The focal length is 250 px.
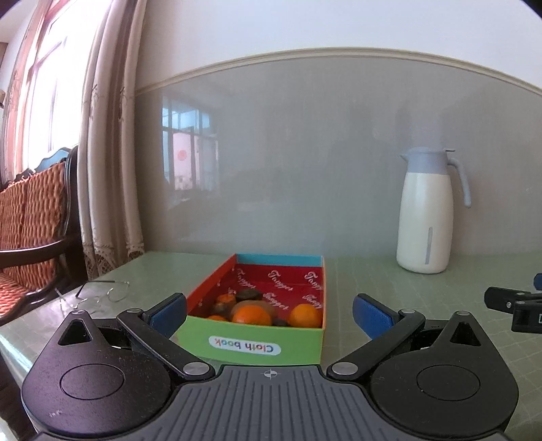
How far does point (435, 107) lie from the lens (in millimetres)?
493

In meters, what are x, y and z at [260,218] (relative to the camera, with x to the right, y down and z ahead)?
(-0.027, -0.041, 0.669)

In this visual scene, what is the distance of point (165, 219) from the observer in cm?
74.4

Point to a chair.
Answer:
(30,217)

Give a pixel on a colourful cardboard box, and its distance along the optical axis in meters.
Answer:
(251, 346), 0.246 meters

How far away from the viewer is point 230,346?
0.823ft

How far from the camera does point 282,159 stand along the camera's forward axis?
24.59 inches

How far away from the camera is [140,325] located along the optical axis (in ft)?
0.265

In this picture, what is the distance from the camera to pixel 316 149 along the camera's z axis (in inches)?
23.57

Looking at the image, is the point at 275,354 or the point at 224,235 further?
the point at 224,235

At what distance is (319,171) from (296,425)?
2.004 ft

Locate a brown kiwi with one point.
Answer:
(268,305)

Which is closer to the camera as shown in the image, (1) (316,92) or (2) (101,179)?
(1) (316,92)

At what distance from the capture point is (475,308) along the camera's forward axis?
0.304m

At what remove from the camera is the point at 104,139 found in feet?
2.000

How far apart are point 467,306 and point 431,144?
412mm

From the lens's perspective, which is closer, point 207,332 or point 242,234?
point 207,332

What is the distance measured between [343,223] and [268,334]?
0.441 meters

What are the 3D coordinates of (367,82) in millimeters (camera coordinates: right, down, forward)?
(247, -387, 528)

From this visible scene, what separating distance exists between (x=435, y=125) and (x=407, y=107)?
0.088 metres
